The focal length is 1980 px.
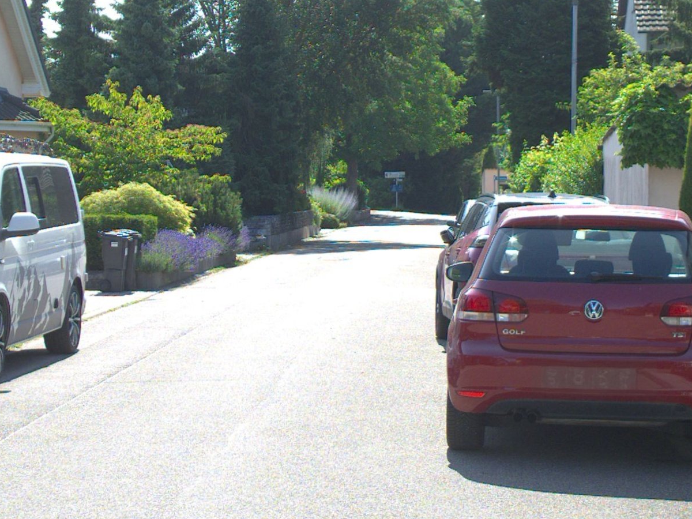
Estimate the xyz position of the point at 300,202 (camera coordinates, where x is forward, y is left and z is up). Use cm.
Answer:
(5699, 132, 164)

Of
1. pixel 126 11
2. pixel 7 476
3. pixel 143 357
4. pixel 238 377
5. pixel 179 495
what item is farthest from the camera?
pixel 126 11

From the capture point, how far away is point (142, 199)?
36.3m

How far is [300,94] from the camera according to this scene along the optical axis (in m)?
57.1

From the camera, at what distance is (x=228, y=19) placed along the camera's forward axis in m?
62.7

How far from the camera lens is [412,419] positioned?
538 inches

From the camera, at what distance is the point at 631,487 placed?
10869 millimetres

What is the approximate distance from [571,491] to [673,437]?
123 centimetres

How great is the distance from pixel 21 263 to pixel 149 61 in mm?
37297

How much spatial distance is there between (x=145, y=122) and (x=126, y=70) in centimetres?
910

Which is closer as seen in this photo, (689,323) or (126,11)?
(689,323)

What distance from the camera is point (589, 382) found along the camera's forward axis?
11.3 m

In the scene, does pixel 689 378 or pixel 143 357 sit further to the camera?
pixel 143 357

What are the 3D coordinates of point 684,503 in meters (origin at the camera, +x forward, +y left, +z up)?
(10.53, -1.78, -1.28)

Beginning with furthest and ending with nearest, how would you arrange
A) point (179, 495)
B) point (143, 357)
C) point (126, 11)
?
point (126, 11), point (143, 357), point (179, 495)

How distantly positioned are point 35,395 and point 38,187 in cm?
279

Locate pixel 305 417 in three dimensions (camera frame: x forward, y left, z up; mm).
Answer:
(13635, 278, -1085)

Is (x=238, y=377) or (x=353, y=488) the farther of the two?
(x=238, y=377)

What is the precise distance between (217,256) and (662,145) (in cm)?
1645

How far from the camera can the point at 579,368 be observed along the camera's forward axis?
1118cm

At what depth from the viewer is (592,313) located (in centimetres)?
1127

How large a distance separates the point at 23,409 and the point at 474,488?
15.6 feet

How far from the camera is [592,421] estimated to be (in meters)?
11.3
